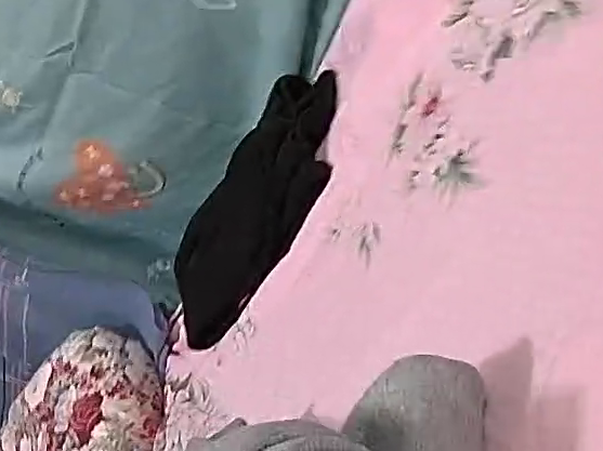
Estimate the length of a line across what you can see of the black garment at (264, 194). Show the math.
Physical size: about 30.0 cm
Opposite edges: (185, 321), (335, 82)
Size in pixels = sqrt((335 - 185)^2 + (321 - 82)^2) = 282 px
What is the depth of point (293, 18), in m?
0.654
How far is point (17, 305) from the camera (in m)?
1.035
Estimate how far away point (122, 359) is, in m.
0.954
